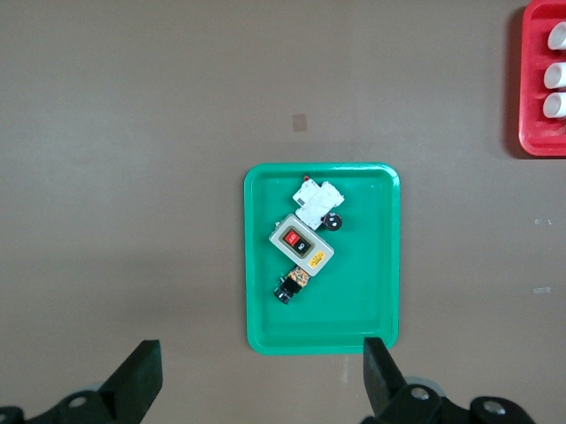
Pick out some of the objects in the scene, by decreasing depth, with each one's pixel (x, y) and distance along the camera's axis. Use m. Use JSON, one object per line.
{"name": "green plastic tray", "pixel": [355, 298], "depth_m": 0.616}
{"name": "red plastic tray", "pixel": [539, 135], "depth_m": 0.602}
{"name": "white circuit breaker", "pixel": [315, 200], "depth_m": 0.568}
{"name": "black round knob", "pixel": [332, 222], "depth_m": 0.558}

